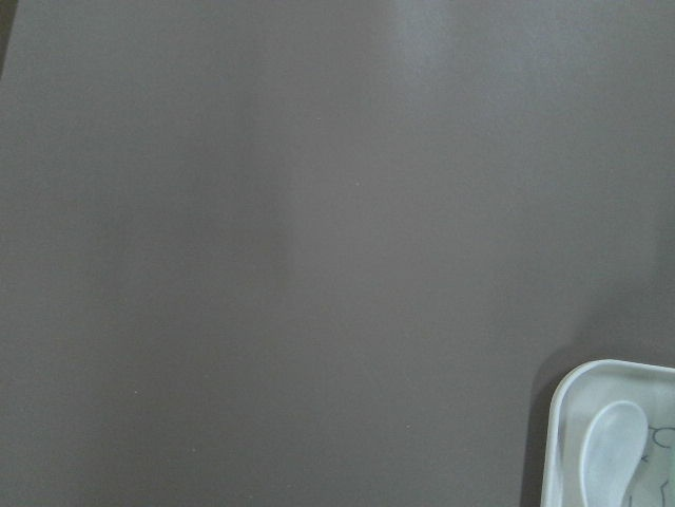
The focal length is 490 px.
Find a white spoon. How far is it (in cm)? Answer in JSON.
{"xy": [615, 438], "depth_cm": 27.7}
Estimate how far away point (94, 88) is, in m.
0.288
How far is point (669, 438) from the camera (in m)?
0.291
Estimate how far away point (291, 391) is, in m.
0.280
